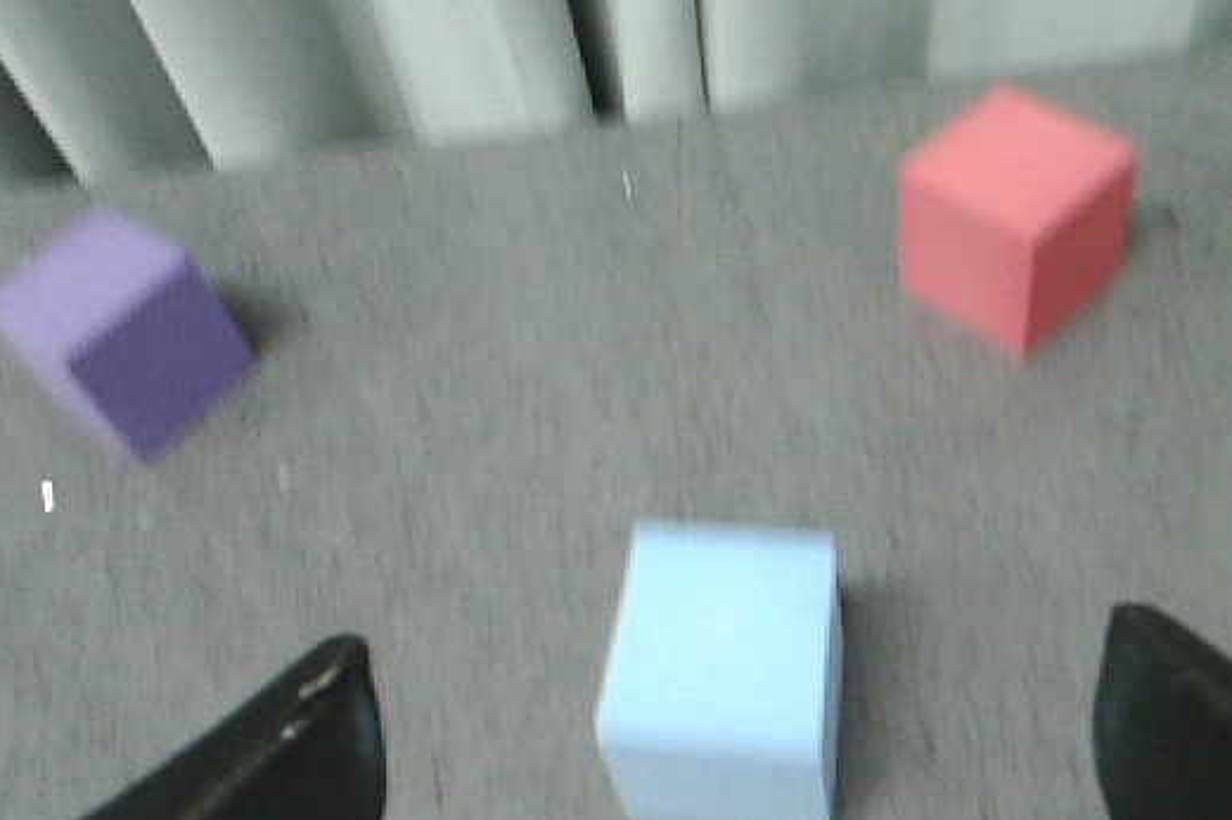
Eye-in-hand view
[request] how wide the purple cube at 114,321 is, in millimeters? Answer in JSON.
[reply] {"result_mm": 85}
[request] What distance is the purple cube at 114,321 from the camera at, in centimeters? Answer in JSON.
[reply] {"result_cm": 43.0}
